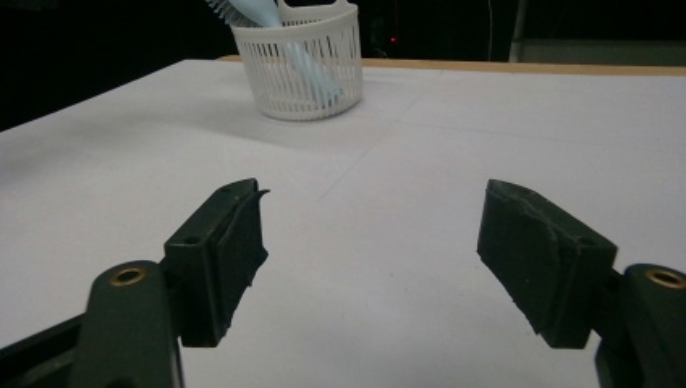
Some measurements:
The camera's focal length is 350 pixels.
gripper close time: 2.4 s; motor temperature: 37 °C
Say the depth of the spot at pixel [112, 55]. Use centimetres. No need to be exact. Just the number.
89
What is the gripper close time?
The gripper close time is 2.4 s.
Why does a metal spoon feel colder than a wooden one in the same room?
Metal conducts heat away from your hand faster than wood does.
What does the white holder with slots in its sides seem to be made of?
It seems to be made of plastic.
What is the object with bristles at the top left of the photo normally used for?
Brushing or scrubbing
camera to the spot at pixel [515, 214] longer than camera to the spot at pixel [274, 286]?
No
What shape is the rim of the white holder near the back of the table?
The rim looks rounded.
